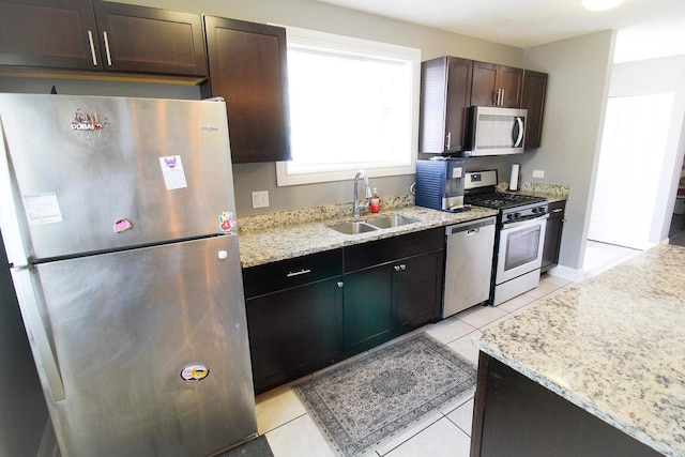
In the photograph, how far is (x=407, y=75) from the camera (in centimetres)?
299

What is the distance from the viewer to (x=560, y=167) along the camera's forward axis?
11.9 feet

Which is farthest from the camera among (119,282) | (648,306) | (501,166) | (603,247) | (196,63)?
(603,247)

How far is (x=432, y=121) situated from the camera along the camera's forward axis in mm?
3002

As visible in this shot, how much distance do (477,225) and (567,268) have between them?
1756mm

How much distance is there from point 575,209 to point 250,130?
3.44 m

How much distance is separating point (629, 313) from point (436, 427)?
119 centimetres

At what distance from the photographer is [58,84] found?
1729mm

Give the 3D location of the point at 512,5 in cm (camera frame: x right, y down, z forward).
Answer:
(130, -171, 255)

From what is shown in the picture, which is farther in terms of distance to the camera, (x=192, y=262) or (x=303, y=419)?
(x=303, y=419)

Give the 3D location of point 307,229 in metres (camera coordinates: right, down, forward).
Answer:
(-0.25, 0.01, 2.40)

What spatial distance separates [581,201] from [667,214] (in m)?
2.05

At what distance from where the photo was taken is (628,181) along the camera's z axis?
180 inches

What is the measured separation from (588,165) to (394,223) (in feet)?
7.25

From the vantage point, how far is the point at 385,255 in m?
2.30

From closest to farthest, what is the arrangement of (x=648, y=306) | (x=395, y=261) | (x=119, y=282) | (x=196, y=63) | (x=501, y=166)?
(x=648, y=306) < (x=119, y=282) < (x=196, y=63) < (x=395, y=261) < (x=501, y=166)

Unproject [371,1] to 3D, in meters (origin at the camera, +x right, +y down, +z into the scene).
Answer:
(0.21, -1.64, 2.41)

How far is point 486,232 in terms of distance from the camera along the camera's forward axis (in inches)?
113

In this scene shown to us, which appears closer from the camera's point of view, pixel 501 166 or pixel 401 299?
pixel 401 299

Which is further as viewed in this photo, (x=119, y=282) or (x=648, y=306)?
(x=119, y=282)

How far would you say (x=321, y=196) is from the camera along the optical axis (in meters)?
2.70

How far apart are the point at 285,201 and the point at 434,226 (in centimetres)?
114

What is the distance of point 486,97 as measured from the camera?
3135 mm
